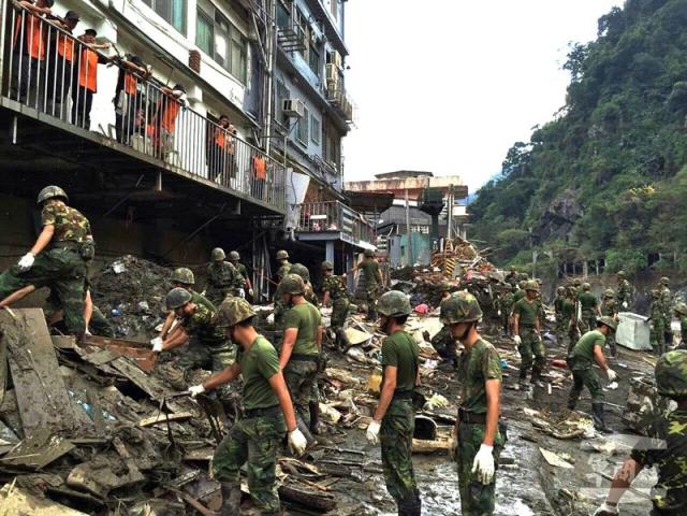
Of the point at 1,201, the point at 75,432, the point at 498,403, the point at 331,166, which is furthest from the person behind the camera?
the point at 331,166

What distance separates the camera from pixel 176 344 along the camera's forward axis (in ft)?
17.8

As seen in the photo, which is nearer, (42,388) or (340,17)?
(42,388)

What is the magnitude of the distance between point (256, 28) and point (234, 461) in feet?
48.0

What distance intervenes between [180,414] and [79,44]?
5273mm

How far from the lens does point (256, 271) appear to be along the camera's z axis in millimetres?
15023

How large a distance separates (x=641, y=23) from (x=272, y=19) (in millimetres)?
50441

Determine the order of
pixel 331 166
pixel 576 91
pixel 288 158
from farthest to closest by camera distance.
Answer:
1. pixel 576 91
2. pixel 331 166
3. pixel 288 158

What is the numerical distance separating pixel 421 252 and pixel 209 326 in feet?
93.5

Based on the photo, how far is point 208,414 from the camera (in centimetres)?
496

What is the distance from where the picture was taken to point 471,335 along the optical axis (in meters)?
3.78

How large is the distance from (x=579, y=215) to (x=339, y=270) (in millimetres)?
33998

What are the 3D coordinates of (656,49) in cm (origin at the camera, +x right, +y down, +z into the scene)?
(2929, -1944, 4975)

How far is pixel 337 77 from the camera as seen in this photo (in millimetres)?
24406

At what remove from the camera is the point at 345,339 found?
11203 millimetres

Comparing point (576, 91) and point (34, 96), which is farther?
point (576, 91)

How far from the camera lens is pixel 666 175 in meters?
41.0

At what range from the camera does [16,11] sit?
653cm

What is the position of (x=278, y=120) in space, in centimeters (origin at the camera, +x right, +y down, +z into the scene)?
(-220, -464, 1800)

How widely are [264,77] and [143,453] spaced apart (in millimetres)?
14223

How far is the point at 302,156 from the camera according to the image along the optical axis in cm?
2034

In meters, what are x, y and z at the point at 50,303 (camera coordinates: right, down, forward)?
(-3.29, 0.51, 5.98)

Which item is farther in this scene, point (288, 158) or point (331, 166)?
point (331, 166)
